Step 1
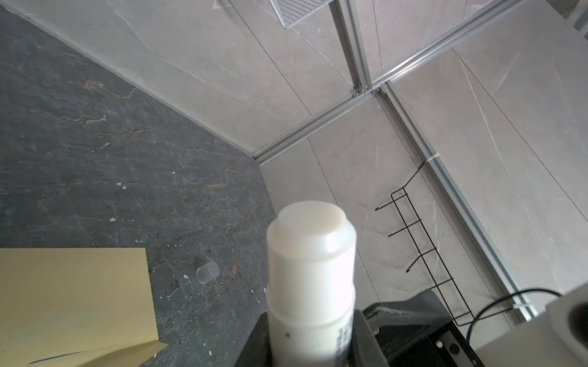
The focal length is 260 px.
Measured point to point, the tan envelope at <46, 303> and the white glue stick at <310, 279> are 302 millimetres apart.
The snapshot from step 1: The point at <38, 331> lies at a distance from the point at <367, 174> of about 701 millimetres.
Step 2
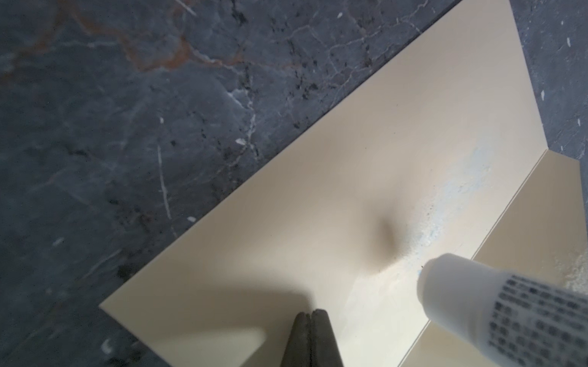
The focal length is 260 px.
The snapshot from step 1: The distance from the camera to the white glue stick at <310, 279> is 58 millimetres.
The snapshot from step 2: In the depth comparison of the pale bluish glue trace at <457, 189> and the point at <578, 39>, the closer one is the pale bluish glue trace at <457, 189>.
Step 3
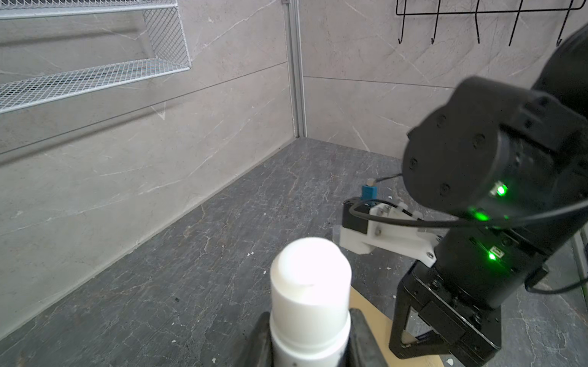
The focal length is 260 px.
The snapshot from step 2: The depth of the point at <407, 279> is 116 millimetres.
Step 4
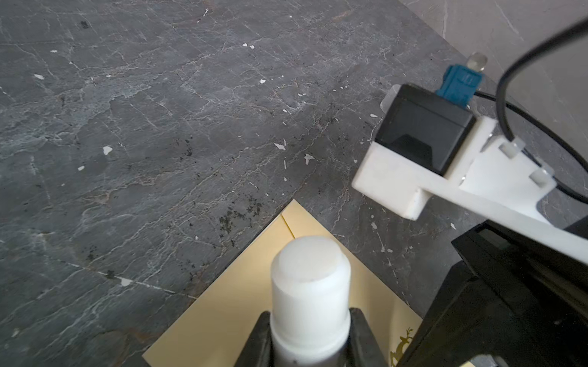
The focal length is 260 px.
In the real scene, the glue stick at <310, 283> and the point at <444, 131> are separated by 73 millimetres, point to point.
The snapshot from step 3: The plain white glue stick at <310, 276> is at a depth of 67 millimetres.
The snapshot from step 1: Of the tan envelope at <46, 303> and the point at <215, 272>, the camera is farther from the point at <215, 272>.
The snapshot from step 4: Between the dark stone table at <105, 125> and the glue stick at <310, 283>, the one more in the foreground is the glue stick.
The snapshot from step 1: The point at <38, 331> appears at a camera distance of 232 millimetres.
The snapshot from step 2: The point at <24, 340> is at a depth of 68 millimetres.
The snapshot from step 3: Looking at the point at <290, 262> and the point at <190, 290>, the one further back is the point at <190, 290>.
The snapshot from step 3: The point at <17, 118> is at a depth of 391 millimetres.
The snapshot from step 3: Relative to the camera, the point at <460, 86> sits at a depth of 131 millimetres.
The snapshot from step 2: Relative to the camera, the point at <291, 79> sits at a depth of 90 millimetres.
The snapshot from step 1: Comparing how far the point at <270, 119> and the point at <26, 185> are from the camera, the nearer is the point at <26, 185>.
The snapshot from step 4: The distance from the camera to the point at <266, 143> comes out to 205 millimetres.
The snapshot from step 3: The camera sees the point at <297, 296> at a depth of 65 millimetres.
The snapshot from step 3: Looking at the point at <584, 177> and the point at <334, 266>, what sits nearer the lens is the point at <334, 266>.
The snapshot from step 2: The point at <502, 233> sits 136 millimetres from the camera.
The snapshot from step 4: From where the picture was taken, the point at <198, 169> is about 174 millimetres away.
